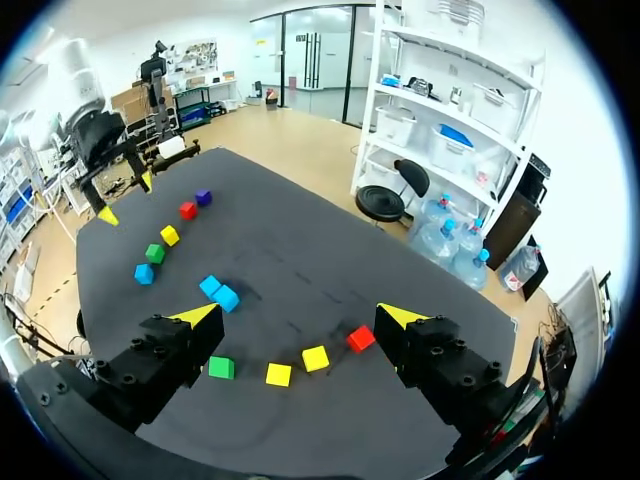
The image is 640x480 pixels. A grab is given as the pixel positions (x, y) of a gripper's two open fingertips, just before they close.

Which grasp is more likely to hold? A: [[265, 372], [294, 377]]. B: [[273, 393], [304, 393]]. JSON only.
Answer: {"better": "A", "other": "slips"}

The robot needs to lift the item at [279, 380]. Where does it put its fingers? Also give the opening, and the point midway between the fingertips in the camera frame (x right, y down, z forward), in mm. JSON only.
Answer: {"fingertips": [[261, 373], [297, 377]], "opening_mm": 52, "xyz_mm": [-39, 207, 253]}

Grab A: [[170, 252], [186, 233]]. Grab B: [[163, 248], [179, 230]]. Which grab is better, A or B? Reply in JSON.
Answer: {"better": "B", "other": "slips"}

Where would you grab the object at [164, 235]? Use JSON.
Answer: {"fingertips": [[160, 247], [181, 229]]}

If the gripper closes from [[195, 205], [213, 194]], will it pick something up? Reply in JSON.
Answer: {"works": true}

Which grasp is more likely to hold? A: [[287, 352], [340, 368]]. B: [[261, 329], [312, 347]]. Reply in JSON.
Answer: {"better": "A", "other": "finger_hits_object"}

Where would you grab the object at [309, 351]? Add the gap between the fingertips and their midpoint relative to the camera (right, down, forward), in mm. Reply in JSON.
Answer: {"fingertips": [[296, 365], [330, 355]], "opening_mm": 52, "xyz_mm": [12, 190, 273]}

